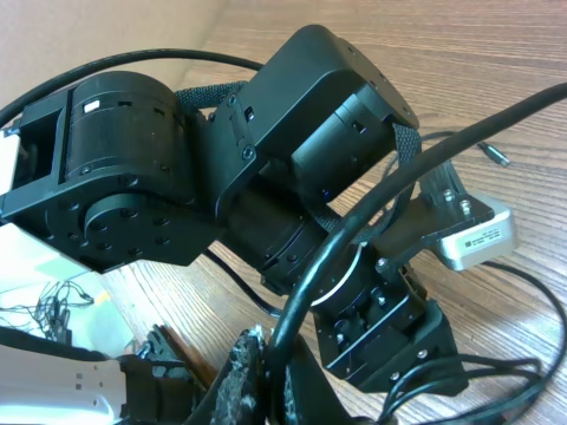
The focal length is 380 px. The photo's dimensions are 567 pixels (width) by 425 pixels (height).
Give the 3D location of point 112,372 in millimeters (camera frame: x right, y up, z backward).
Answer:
(-190, -178, -423)

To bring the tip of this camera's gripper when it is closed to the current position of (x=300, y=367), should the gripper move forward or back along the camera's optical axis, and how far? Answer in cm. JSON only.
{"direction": "back", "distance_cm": 2.1}

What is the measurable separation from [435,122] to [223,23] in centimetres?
64.9

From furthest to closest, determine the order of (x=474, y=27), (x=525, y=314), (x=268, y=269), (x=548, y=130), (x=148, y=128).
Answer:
(x=474, y=27)
(x=548, y=130)
(x=525, y=314)
(x=268, y=269)
(x=148, y=128)

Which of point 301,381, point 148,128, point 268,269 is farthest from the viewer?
point 268,269

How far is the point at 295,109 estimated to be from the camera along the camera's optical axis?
15.3cm

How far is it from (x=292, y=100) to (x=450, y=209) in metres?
0.118

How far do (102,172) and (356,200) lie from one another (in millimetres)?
420

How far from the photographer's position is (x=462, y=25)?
0.524 m

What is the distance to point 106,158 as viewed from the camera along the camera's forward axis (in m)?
0.144

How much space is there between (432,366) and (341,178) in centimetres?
13.5

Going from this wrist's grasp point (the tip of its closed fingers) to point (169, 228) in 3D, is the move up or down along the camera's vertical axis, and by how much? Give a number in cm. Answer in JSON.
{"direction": "up", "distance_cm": 2.8}

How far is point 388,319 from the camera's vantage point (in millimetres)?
202

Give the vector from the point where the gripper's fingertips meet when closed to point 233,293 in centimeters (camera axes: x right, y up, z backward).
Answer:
(-7.7, -9.1, -50.1)

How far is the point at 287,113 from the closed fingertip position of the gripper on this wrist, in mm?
95

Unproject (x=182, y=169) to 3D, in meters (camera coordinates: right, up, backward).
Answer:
(-0.043, 0.018, -0.164)

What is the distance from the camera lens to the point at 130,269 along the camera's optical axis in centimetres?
78.4

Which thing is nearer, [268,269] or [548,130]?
[268,269]

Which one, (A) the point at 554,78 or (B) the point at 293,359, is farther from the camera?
(A) the point at 554,78

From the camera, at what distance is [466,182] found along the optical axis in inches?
17.56

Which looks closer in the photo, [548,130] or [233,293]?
[548,130]

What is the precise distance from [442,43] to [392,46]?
0.253 ft

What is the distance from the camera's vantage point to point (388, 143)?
0.166 m

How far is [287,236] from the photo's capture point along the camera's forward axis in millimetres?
205

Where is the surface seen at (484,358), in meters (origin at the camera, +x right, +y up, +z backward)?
(0.197, -0.143, -0.374)

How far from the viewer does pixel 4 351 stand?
32.3cm
